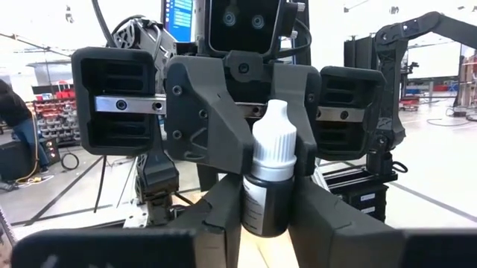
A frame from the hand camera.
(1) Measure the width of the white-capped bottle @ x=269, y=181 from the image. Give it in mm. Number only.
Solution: 14
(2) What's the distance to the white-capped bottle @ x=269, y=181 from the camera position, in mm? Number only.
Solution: 81
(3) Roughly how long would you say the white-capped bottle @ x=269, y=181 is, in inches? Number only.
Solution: 1.9
